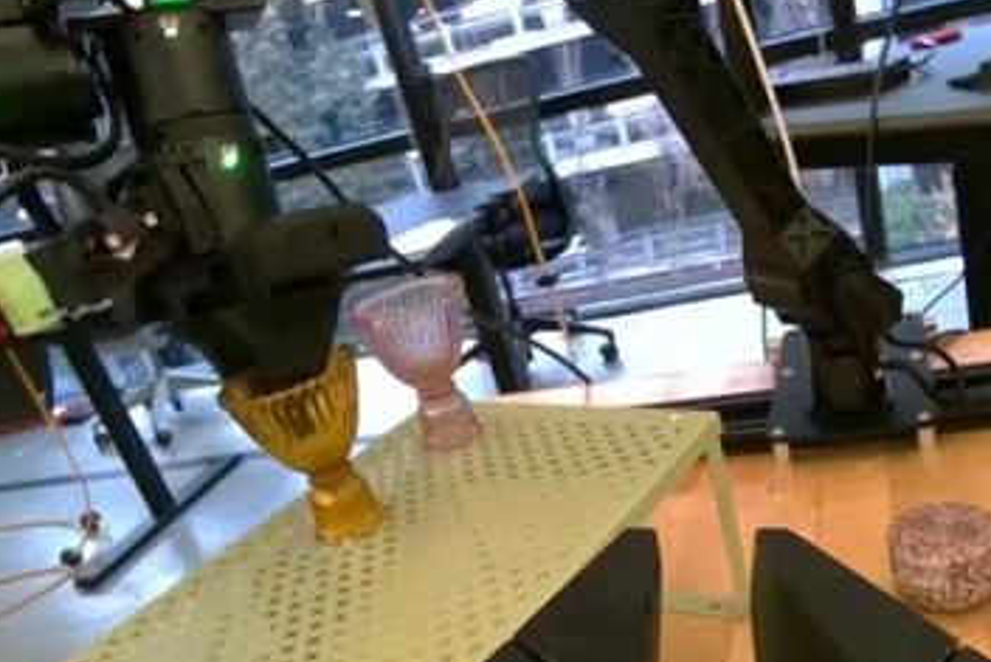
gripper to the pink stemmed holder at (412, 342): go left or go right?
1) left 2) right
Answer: 1
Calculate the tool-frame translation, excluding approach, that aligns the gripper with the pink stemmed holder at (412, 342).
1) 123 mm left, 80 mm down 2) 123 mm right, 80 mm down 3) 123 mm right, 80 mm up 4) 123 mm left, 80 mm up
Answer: 1
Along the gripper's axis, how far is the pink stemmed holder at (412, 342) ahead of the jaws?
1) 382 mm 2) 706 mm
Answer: 1
